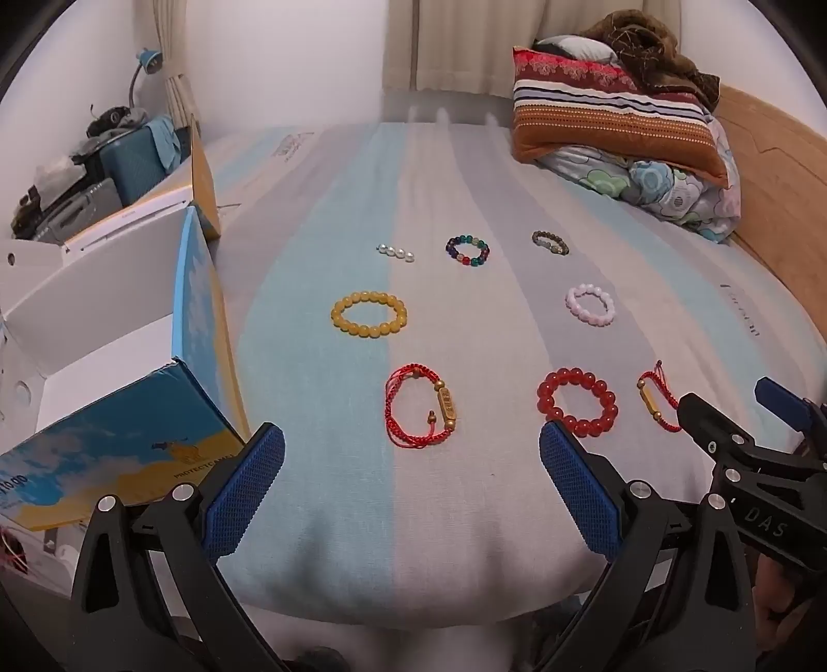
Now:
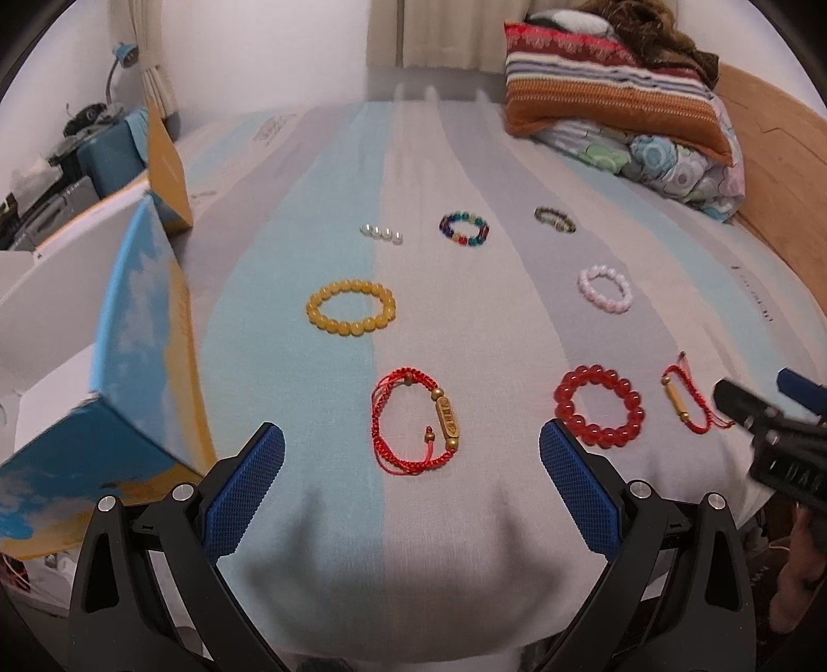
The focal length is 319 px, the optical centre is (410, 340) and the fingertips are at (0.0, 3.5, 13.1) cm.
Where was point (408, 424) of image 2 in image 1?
[415, 408]
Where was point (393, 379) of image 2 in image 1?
[403, 372]
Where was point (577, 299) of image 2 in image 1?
[564, 313]
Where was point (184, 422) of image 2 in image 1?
[229, 400]
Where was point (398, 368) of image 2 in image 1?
[407, 364]
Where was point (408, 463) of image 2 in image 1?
[414, 438]
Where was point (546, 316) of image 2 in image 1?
[535, 327]
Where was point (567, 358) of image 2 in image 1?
[551, 362]
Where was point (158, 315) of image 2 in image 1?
[207, 311]
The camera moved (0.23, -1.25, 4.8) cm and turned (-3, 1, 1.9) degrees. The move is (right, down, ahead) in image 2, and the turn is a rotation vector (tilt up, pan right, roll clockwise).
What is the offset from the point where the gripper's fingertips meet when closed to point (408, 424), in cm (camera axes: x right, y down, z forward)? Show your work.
In image 1: (415, 408)
Lens distortion: small
Corrected for the turn = (415, 408) rotated by (3, -1, -1.9) degrees = (411, 391)
Shift in y = 391 − 424 = -33 px
Pixels from centre = 391 − 340 = 51 px
Depth = (focal length × move down − pixels from centre × move ahead) / shift = (319 × (-1.25) − 51 × 4.8) / (-33) = (-398.75 − 244.8) / (-33) = -643.55 / (-33) = 19.5 cm
Right of the camera ≈ -0.1 cm
Down from the camera ≈ 5.3 cm
Offset = (right, down, depth) − fingertips = (-0.1, 5.3, 19.5) − (0.0, 3.5, 13.1) = (-0.1, 1.8, 6.4) cm
Would closing now pinch that exact spot? no
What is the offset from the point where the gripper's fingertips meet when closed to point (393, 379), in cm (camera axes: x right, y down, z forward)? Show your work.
In image 1: (403, 372)
Lens distortion: small
Corrected for the turn = (403, 372) rotated by (3, -1, -1.9) degrees = (398, 356)
Shift in y = 356 − 379 = -23 px
Pixels from centre = 356 − 340 = 16 px
Depth = (focal length × move down − pixels from centre × move ahead) / shift = (319 × (-1.25) − 16 × 4.8) / (-23) = (-398.75 − 76.8) / (-23) = -475.55 / (-23) = 20.7 cm
Right of the camera = (x − centre x) × depth / focal length = (393 − 410) × 20.7 / 319 = -1.1 cm
Down from the camera = (y − centre y) × depth / focal length = (379 − 340) × 20.7 / 319 = 2.5 cm
Offset = (right, down, depth) − fingertips = (-1.1, 2.5, 20.7) − (0.0, 3.5, 13.1) = (-1.1, -1.0, 7.6) cm
Would closing now pinch that exact spot? no
